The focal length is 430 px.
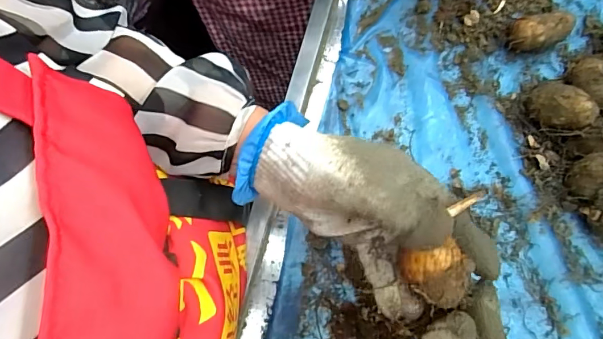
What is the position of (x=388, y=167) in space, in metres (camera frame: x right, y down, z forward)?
(0.055, -0.001, 0.272)

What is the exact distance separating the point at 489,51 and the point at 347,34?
0.524 ft

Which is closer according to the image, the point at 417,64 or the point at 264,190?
the point at 264,190

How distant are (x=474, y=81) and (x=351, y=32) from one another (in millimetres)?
148

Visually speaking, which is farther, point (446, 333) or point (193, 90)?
point (193, 90)

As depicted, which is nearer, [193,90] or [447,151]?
[193,90]

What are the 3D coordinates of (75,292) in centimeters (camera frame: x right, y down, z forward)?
(-8.9, 4.8, 16.9)

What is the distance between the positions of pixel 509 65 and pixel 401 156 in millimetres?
273

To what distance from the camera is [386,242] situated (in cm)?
30.4

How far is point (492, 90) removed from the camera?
0.46 m

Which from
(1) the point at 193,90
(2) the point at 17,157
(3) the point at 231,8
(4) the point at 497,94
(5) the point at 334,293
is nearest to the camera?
(2) the point at 17,157

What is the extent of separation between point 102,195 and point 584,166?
407 millimetres

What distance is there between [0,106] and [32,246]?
2.26 inches

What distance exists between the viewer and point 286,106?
11.73 inches

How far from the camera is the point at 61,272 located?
16.6 cm

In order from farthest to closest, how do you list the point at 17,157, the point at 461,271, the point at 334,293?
the point at 334,293 > the point at 461,271 > the point at 17,157

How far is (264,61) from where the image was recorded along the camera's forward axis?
0.68 m

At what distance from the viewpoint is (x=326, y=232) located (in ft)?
1.01

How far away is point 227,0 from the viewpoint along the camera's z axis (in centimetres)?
55.7

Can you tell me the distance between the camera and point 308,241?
428 millimetres

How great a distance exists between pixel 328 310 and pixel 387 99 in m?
0.23

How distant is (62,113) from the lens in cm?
19.8

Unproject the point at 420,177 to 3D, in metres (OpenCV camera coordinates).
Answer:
(0.080, 0.005, 0.284)
